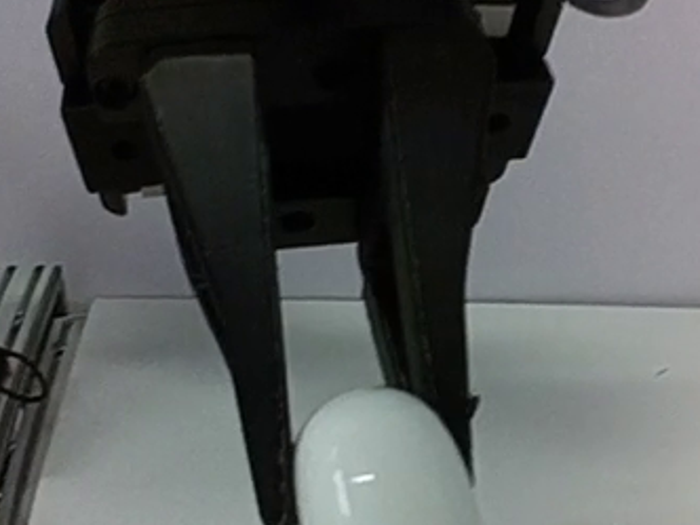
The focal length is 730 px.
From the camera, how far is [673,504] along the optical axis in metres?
0.48

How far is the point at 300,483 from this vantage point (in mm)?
94

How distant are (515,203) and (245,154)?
51.4 centimetres

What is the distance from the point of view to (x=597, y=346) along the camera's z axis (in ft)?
2.04

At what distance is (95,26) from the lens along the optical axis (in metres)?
0.13

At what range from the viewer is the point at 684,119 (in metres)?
0.56

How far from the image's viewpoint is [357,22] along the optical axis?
0.414 ft

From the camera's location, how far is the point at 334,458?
0.09 meters

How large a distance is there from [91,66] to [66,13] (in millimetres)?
16

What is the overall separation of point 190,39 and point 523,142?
0.266 ft

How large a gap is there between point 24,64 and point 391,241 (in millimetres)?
506

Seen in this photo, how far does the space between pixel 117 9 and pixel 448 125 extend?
6.4 centimetres

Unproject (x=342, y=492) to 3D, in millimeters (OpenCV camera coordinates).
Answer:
(-1, 29, 88)

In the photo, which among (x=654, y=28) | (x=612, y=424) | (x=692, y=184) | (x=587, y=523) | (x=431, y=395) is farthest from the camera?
(x=692, y=184)

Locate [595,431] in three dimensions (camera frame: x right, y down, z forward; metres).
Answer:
(0.194, 0.132, 0.540)

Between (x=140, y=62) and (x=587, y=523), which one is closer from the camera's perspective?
(x=140, y=62)

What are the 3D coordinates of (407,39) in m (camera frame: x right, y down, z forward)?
(0.010, -0.040, 0.126)

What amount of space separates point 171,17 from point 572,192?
1.723 ft

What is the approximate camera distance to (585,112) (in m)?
0.56

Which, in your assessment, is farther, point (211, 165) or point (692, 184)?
point (692, 184)

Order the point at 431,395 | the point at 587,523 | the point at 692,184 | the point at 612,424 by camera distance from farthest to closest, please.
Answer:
1. the point at 692,184
2. the point at 612,424
3. the point at 587,523
4. the point at 431,395

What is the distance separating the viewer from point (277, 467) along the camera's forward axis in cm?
10.3

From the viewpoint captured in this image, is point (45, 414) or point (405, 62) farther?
point (45, 414)
